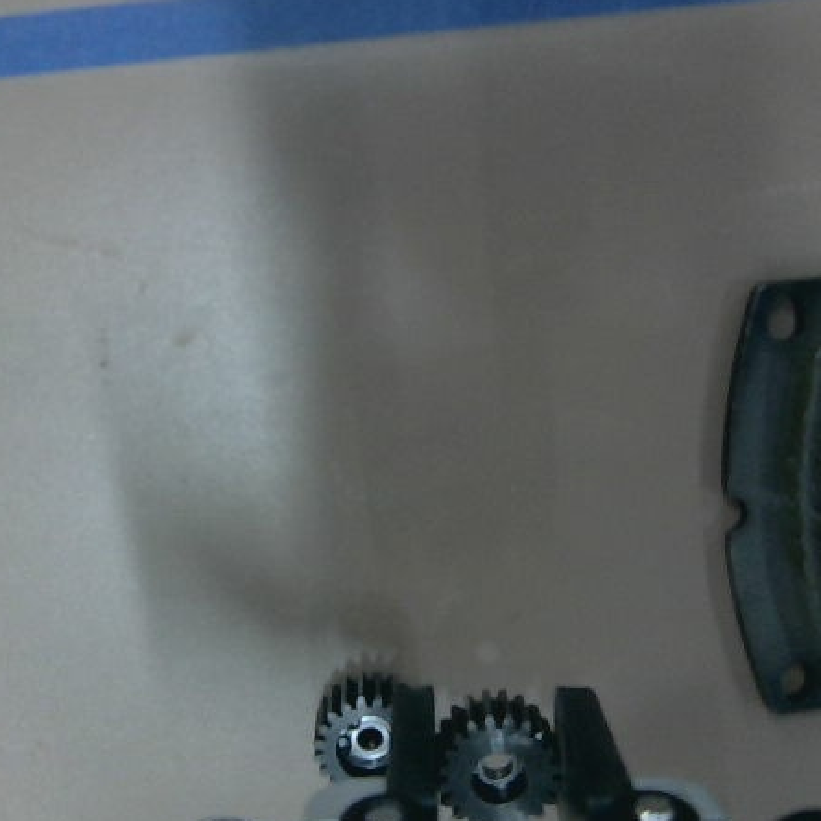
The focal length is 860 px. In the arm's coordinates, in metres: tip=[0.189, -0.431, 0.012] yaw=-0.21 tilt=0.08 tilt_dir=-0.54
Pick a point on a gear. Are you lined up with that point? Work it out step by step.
Gear: at (499, 768)
Where the gripper would land: (480, 697)
Error right in the picture ≈ -0.002 m
Error up in the picture ≈ 0.006 m (as if seen from straight overhead; perspective puts the point's pixel below the landing spot)
Picture right, in the arm's axes = (cos(yaw), sin(yaw)) = (cos(-0.21), sin(-0.21)) = (0.978, -0.208)
Picture up, in the arm's axes = (-sin(yaw), cos(yaw)) = (0.208, 0.978)
Move = error right × picture right + error up × picture up = -0.002 × (0.978, -0.208) + 0.006 × (0.208, 0.978) = (-0.001, 0.006) m
Target = tip + move = (0.189, -0.431) + (-0.001, 0.006) = (0.188, -0.425) m
Distance to move = √((-0.001)² + 0.006²) = 0.006 m
Lined up (within 0.02 m)? 0.006 < 0.02, so yes
